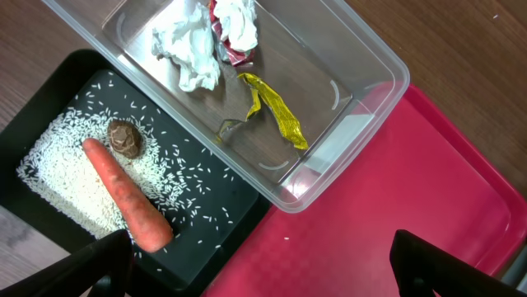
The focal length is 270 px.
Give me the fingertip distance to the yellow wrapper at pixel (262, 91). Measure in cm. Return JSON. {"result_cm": 22.4}
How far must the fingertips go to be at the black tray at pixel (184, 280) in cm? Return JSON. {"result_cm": 28.9}
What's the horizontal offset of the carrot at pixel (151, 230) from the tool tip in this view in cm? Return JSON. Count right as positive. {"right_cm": -12.3}
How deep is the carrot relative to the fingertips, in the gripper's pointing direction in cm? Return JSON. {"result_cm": 15.1}
